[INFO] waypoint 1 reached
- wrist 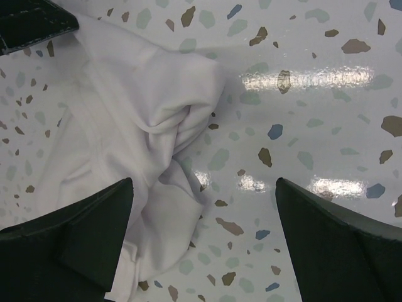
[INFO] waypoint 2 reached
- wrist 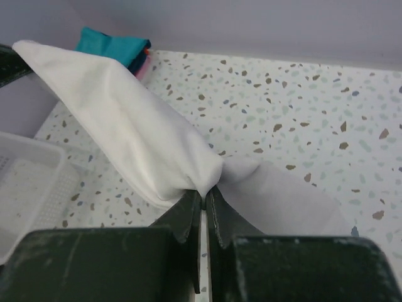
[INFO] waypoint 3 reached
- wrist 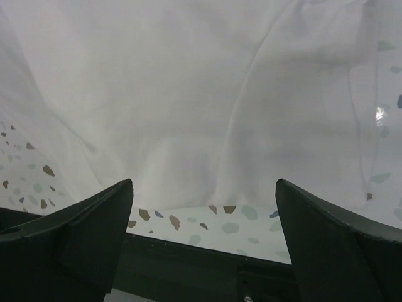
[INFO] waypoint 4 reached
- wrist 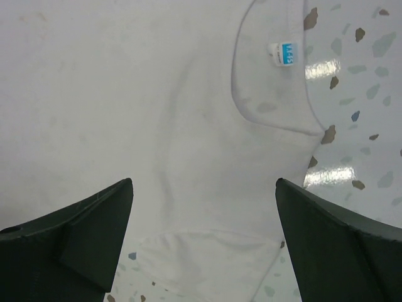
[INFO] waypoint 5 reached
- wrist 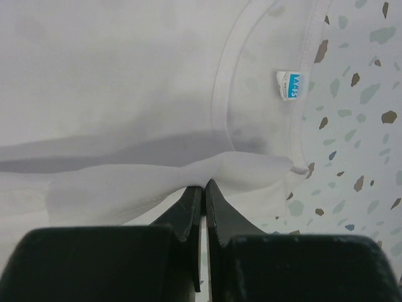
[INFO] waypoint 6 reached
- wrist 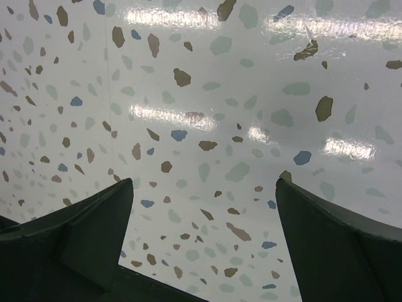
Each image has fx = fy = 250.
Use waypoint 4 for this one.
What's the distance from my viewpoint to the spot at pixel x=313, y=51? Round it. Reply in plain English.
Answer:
It's roughly 25 cm from the lens.
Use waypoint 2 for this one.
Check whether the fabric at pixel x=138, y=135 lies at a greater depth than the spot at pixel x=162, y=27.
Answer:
No
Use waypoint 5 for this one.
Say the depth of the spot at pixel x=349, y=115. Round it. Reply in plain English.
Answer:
Roughly 25 cm from the viewpoint.
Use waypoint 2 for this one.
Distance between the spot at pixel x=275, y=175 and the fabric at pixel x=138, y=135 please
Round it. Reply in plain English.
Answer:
About 39 cm.
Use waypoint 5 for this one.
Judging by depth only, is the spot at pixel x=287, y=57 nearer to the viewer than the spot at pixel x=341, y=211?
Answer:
Yes
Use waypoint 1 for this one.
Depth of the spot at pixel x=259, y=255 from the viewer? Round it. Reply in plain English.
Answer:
Roughly 25 cm from the viewpoint.
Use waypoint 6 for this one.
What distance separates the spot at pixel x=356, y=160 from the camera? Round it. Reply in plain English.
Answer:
I'd estimate 20 cm.
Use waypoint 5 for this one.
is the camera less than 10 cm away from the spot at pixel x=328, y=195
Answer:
No
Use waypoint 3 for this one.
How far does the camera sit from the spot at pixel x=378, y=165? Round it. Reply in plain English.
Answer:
That's 19 cm.
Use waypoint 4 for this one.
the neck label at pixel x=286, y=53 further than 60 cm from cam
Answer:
No
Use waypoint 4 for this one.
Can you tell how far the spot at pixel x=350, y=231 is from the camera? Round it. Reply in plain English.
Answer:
Approximately 7 cm.
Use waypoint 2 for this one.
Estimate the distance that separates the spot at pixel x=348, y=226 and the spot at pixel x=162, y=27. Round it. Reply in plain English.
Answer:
roughly 71 cm
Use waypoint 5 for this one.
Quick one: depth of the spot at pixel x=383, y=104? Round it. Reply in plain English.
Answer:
I'd estimate 25 cm.
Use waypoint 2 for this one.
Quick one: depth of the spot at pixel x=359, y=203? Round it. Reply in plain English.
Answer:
I'd estimate 45 cm.
